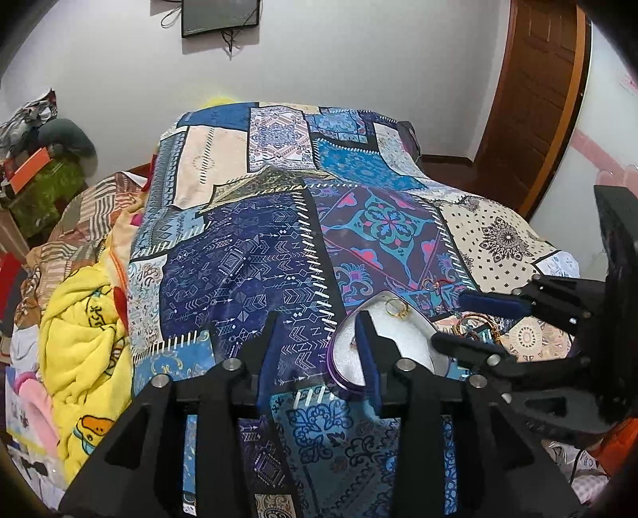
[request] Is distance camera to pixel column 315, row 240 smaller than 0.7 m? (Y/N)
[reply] Y
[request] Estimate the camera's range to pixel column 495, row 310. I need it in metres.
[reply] 0.140
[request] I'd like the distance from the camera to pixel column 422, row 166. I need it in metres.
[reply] 1.447
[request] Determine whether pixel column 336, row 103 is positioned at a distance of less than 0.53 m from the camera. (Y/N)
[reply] N
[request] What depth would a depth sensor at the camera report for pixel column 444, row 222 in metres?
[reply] 0.344
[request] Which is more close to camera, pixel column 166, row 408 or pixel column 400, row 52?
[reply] pixel column 166, row 408
